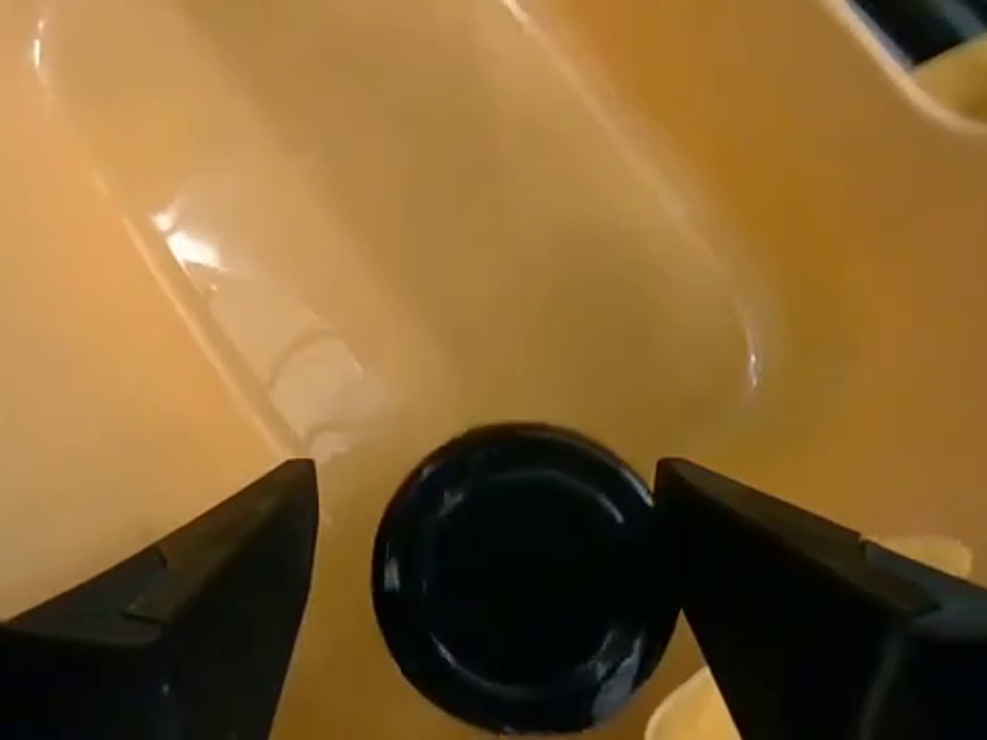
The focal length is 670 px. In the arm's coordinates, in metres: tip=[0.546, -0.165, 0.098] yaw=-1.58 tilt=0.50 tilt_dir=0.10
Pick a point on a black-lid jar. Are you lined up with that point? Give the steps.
Black-lid jar: pixel (519, 572)
Going straight down, the gripper lands at: (497, 483)
Gap right in the image ≈ 0.003 m
Gap up in the image ≈ -0.012 m
Image right, in the arm's axes = (cos(yaw), sin(yaw)) = (cos(-1.58), sin(-1.58)) = (-0.009, -1.000)
Image up, in the arm's axes = (-sin(yaw), cos(yaw)) = (1.000, -0.009)
Move = gap right * image right + gap up * image up = 0.003 * (-0.009, -1.000) + (-0.012) * (1.000, -0.009) = (-0.012, -0.003) m
New position = tip + move = (0.546, -0.165) + (-0.012, -0.003) = (0.534, -0.168) m
Length of the move = sqrt((-0.012)^2 + (-0.003)^2) = 0.012 m
Lined up (within 0.02 m)? 0.012 < 0.02, so yes
